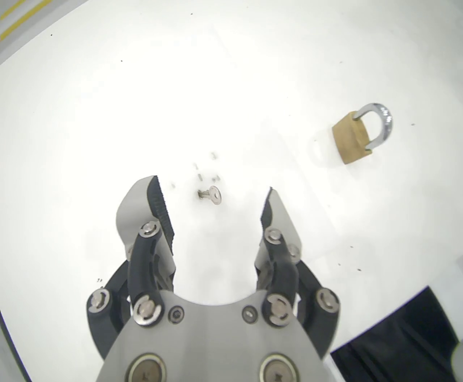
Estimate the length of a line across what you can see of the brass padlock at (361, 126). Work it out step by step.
Actual span ≈ 3.9 cm
Edges: (354, 111), (372, 149)
Span in pixels = √((372 - 354)² + (149 - 111)²) = 42 px
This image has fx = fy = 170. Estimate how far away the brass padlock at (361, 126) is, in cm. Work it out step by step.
Distance = focal length × actual span / span in pixels = 170 × 3.9 / 42 = 15.8 cm
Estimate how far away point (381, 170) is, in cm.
18.6
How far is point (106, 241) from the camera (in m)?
0.196
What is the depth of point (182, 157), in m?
0.200
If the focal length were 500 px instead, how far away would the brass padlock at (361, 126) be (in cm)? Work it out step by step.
Distance = focal length × actual span / span in pixels = 500 × 3.9 / 42 = 46.4 cm
